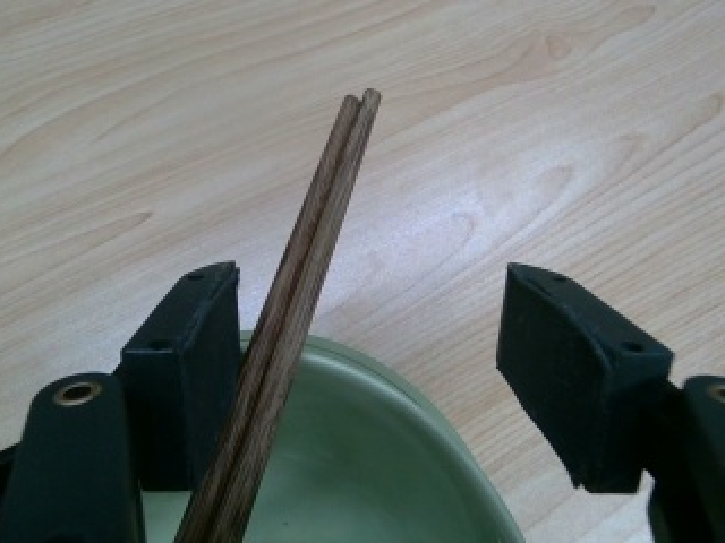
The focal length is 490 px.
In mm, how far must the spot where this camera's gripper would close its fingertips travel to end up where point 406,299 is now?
76

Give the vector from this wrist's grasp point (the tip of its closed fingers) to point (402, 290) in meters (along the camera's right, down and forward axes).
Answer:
(0.014, 0.001, 0.075)

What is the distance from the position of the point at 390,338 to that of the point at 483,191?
7.5 centimetres

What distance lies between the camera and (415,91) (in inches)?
8.85

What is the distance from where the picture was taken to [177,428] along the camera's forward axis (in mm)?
69

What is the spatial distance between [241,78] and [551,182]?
145mm

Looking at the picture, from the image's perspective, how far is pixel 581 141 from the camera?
220mm

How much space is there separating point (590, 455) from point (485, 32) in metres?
0.220

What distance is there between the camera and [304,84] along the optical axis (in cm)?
22.3

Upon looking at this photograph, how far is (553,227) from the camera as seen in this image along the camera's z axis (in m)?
0.203

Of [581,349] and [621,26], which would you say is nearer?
[581,349]

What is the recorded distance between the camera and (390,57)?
0.761 feet

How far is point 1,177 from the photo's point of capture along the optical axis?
0.195m

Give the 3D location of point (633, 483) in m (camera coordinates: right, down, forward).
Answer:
(0.040, 0.031, 0.076)

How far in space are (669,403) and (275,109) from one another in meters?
0.190

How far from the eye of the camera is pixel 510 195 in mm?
207

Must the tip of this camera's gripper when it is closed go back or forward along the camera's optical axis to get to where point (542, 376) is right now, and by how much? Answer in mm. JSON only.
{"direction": "back", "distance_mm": 24}

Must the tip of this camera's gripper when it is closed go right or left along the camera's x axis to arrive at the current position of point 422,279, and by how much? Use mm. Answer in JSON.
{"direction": "right", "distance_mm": 22}

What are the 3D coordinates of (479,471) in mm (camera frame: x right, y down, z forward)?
(23, 40, 99)

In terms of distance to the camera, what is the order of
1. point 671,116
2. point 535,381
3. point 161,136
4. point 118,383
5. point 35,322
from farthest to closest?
1. point 671,116
2. point 161,136
3. point 35,322
4. point 535,381
5. point 118,383

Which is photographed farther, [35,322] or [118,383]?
[35,322]

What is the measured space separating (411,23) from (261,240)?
13.5 centimetres

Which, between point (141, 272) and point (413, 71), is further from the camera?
point (413, 71)

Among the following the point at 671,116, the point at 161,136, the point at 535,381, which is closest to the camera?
the point at 535,381

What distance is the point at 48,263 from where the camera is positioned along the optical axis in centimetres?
18.2

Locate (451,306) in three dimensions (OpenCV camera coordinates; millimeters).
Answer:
(33, 13, 187)

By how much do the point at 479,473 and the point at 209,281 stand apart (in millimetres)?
65
